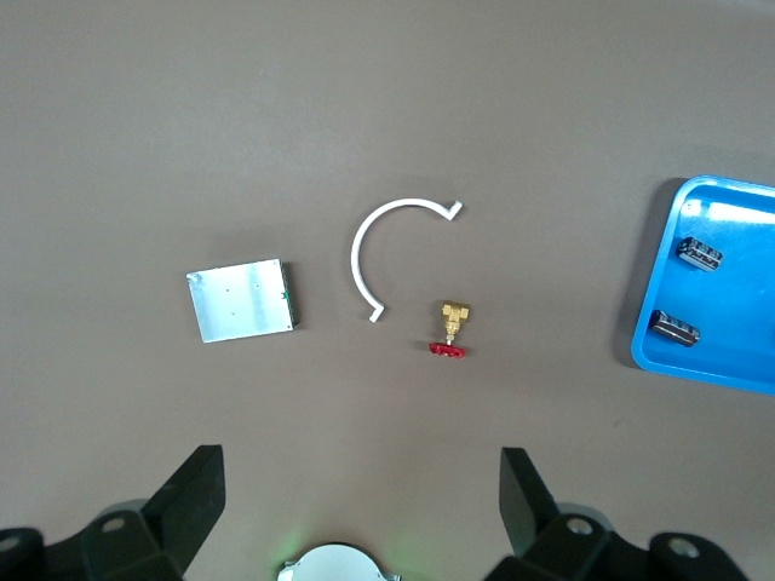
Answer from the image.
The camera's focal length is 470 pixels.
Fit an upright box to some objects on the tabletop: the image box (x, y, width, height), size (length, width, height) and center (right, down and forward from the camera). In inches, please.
brass valve: [442, 301, 28, 44], [2.0, 1.3, 1.1], [3.6, 1.7, 25.5] in

